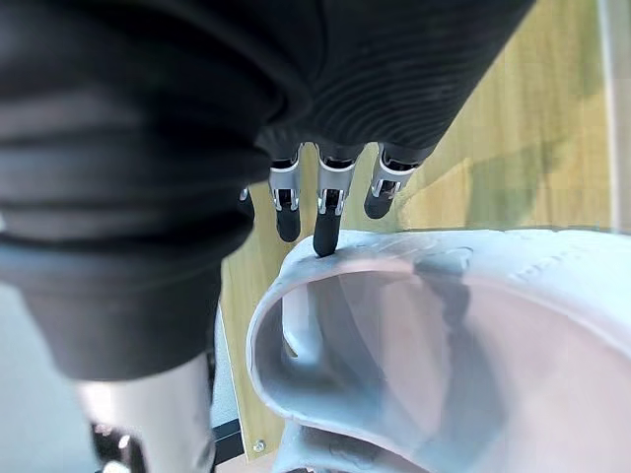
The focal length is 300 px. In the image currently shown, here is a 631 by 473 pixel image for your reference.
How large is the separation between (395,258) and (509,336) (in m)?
0.045

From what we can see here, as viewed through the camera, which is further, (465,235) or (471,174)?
(471,174)

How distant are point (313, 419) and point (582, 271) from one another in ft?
0.394

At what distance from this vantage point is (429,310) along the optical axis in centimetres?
12.1

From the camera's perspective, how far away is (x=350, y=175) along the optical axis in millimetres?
119

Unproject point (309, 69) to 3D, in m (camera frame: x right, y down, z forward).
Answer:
(0.000, -0.030, 0.050)

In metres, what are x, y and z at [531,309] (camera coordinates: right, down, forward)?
(0.067, 0.019, 0.088)

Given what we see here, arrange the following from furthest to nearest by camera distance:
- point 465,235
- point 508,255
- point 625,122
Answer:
point 625,122
point 465,235
point 508,255

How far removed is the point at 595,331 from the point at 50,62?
0.116m

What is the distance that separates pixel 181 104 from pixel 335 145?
0.050 metres

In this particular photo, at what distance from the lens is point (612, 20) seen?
0.496 feet

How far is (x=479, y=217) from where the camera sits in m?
0.192

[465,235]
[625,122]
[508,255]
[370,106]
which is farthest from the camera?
[625,122]

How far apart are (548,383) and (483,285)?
0.108 feet

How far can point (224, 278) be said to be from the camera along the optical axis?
241mm

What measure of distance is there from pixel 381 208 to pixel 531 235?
0.064 m

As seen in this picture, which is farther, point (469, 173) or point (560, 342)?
point (469, 173)

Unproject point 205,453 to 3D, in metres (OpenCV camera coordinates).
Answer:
(-0.021, 0.043, 0.062)

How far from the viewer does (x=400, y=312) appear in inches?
5.34

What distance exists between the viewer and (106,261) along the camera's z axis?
0.140ft

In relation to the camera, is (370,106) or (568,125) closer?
(370,106)

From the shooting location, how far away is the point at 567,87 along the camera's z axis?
16.7cm

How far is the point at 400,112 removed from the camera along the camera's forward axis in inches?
2.64
